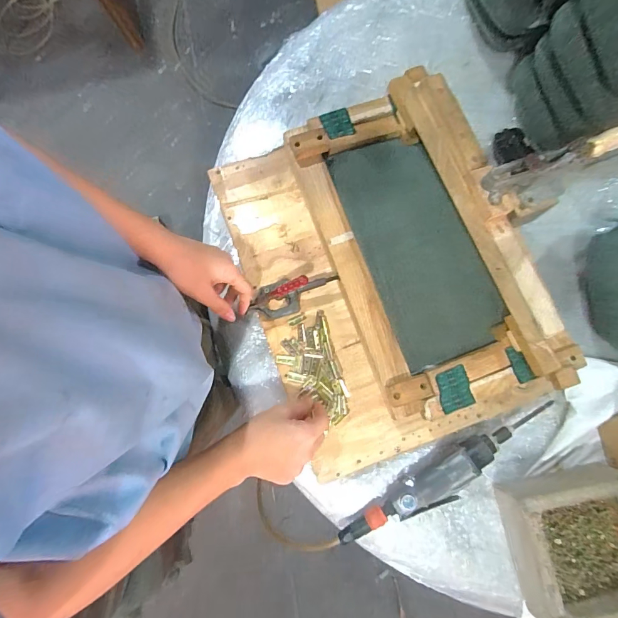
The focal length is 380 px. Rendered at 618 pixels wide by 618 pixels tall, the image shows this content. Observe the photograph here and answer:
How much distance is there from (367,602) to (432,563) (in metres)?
0.888

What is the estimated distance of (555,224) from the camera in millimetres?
640

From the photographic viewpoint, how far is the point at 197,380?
1.314 ft

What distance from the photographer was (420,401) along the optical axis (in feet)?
1.762

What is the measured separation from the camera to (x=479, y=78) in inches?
27.06

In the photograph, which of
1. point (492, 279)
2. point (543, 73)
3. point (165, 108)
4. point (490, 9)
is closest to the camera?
point (492, 279)

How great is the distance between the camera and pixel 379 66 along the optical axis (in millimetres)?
701

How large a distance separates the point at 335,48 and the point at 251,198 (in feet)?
1.125

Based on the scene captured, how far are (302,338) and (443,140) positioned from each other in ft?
1.158

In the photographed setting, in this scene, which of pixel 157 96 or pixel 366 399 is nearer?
pixel 366 399

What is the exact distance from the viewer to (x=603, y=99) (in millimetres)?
522

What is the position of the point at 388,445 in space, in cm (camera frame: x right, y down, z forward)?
(12.0, 20.6, 56.8)

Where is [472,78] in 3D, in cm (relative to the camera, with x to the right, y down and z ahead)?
(29.8, -42.1, 69.0)

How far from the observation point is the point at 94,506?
0.321m

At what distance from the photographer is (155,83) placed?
1.669 metres

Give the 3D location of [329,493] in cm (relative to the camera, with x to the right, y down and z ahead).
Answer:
(3.1, 28.2, 57.7)

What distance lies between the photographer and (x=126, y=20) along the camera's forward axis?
1.653 m

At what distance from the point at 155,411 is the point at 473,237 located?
0.462m

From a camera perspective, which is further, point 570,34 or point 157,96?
point 157,96

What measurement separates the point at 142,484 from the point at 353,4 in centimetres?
86.6

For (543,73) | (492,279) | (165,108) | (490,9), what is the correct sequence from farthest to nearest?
1. (165,108)
2. (490,9)
3. (543,73)
4. (492,279)

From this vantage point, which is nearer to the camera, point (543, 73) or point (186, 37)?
point (543, 73)

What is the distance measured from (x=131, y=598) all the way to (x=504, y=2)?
130.0cm
